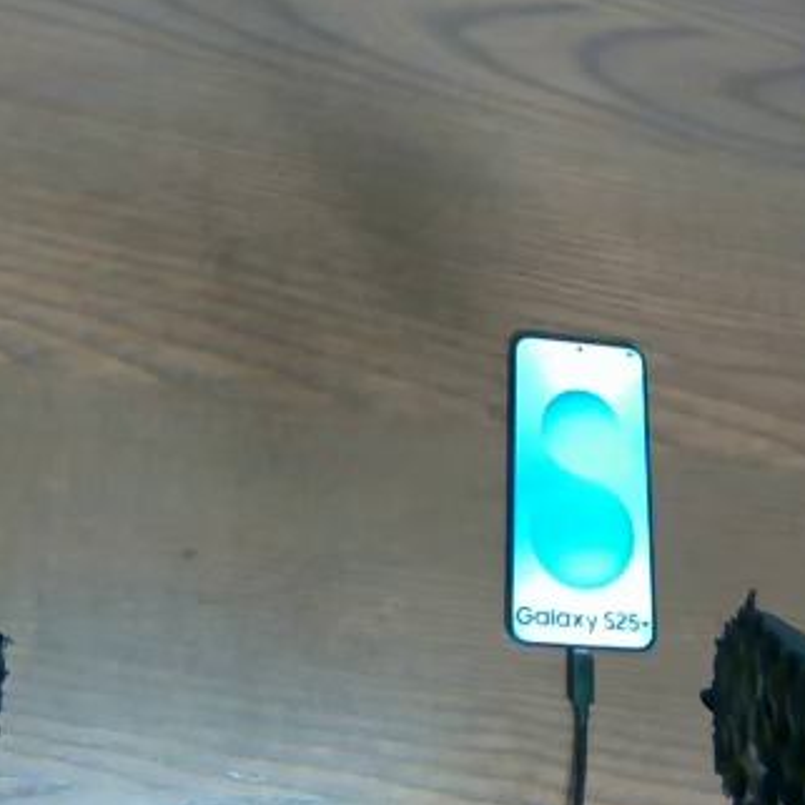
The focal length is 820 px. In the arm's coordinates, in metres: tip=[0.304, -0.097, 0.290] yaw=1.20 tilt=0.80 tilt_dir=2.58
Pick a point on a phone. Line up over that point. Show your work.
Phone: pixel (578, 588)
Spot straight below the gripper: (233, 644)
Offset right in the picture: about 0.165 m
Offset up in the picture: about 0.028 m
Picture right, in the arm's axes = (cos(yaw), sin(yaw)) = (cos(1.20), sin(1.20)) = (0.362, 0.932)
Picture up, in the arm's axes = (-sin(yaw), cos(yaw)) = (-0.932, 0.362)
Move = offset right * picture right + offset up * picture up = 0.165 * (0.362, 0.932) + 0.028 * (-0.932, 0.362) = (0.034, 0.164) m
Target = tip + move = (0.304, -0.097) + (0.034, 0.164) = (0.338, 0.067) m
Distance to move = sqrt(0.034^2 + 0.164^2) = 0.167 m
Lined up already (within 0.02 m)? 0.167 >= 0.02, so no
